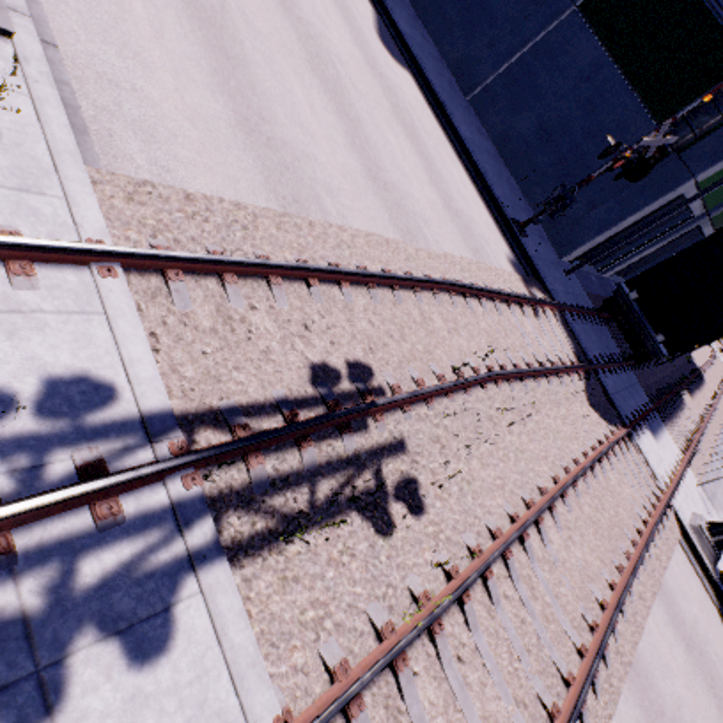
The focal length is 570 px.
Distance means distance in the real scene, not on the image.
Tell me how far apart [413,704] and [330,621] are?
1.27m

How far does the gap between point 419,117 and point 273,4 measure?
6186 mm

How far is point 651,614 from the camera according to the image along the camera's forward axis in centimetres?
1210

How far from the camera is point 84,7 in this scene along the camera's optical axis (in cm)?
731

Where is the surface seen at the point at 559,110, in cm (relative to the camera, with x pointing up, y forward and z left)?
(965, 2203, -753)

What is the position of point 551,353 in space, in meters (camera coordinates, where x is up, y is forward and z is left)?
(0.23, 15.38, -5.04)

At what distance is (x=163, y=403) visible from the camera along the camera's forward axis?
4.94m

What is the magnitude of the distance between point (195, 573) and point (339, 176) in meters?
8.40

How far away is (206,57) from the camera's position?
30.2 ft

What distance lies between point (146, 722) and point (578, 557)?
8.54 m

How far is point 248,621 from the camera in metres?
4.57

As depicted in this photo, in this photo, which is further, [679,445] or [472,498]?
[679,445]

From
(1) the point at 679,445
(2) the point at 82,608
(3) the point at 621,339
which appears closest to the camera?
(2) the point at 82,608

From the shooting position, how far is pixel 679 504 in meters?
17.4

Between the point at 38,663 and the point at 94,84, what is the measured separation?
6.35 m

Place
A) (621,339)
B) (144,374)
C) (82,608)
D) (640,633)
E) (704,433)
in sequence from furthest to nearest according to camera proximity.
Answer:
(704,433)
(621,339)
(640,633)
(144,374)
(82,608)

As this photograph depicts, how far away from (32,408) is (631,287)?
68.0ft

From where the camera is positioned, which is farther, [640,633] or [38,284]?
[640,633]

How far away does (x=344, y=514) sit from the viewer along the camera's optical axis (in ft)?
20.8

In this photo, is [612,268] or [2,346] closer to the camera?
[2,346]

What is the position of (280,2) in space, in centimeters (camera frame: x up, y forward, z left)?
(851, 1324, 194)

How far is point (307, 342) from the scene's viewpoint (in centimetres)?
720

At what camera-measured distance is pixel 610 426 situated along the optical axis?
626 inches
